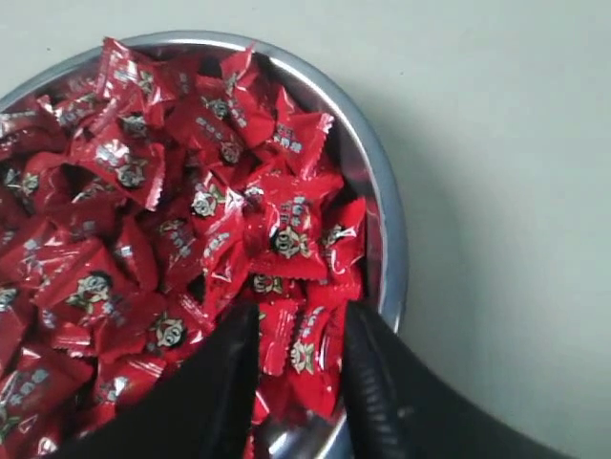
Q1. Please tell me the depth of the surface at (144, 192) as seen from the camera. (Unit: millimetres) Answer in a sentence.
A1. From where the picture was taken, the surface at (144, 192) is about 208 mm away.

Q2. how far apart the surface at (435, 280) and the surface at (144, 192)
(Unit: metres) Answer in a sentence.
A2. The actual distance between the surface at (435, 280) and the surface at (144, 192) is close to 0.131 m.

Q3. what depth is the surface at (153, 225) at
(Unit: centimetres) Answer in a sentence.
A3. The z-distance from the camera to the surface at (153, 225) is 21.4 cm.

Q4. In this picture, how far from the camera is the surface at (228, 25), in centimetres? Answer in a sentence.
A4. From the viewpoint of this photo, the surface at (228, 25) is 28.1 cm away.

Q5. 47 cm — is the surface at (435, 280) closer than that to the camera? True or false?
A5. True.

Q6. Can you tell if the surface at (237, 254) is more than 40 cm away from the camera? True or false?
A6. False.

